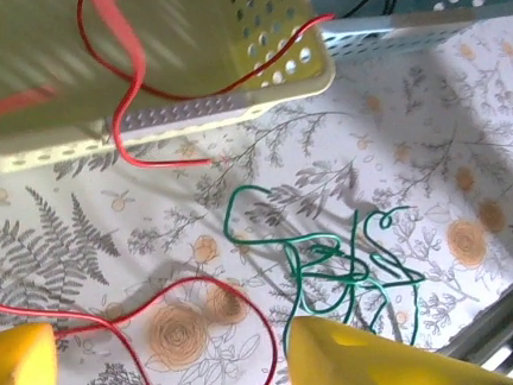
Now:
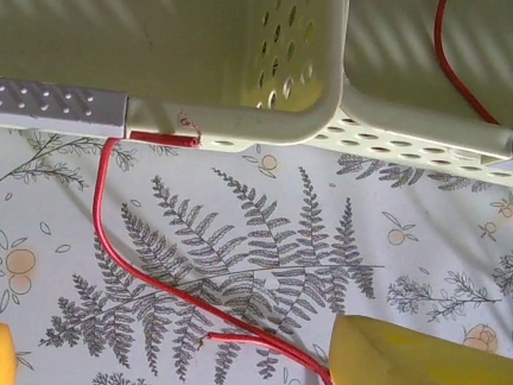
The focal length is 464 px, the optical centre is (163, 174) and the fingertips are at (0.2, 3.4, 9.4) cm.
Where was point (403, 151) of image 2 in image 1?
[82, 149]
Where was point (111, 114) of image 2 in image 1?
out of view
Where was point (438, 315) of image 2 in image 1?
[169, 244]
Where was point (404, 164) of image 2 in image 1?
[100, 152]
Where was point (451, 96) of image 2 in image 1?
[117, 88]
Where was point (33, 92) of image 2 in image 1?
out of view
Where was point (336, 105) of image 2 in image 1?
out of view
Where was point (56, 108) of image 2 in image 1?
out of view
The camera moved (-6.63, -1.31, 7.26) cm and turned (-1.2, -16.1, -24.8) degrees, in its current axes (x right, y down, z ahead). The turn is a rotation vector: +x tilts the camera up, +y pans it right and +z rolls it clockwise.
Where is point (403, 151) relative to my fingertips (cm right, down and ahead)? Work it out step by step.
In image 1: (82, 149)
Lens distortion: small
Corrected for the turn = (82, 149) rotated by (1.2, 16.1, 24.8) degrees = (229, 136)
Shift in x = 229 - 403 = -174 px
Pixels from centre = 229 - 163 = 66 px
Depth = (focal length * move right - pixels from centre * move ahead) / shift = (464 * (-6.63) - 66 * 7.26) / (-174) = (-3076.32 - 479.16) / (-174) = -3555.48 / (-174) = 20.4 cm
Right of the camera = (x - centre x) * depth / focal length = (403 - 163) * 20.4 / 464 = 10.6 cm
Down from the camera = (y - centre y) * depth / focal length = (151 - 174) * 20.4 / 464 = -1.0 cm
From the fingertips = (right, down, depth) - fingertips = (10.6, -1.0, 20.4) - (0.2, 3.4, 9.4) = (10.4, -4.4, 11.0) cm
Is that point where the fingertips would close? no
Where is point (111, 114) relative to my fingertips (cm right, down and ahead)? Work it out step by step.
In image 1: out of view, so can't triangulate
Depth: about 13.4 cm
Right of the camera = (x - centre x) * depth / focal length = (111 - 163) * 13.4 / 464 = -1.5 cm
Down from the camera = (y - centre y) * depth / focal length = (114 - 174) * 13.4 / 464 = -1.7 cm
From the fingertips = (right, down, depth) - fingertips = (-1.5, -1.7, 13.4) - (0.2, 3.4, 9.4) = (-1.7, -5.1, 4.0) cm
Is that point where the fingertips would close? no
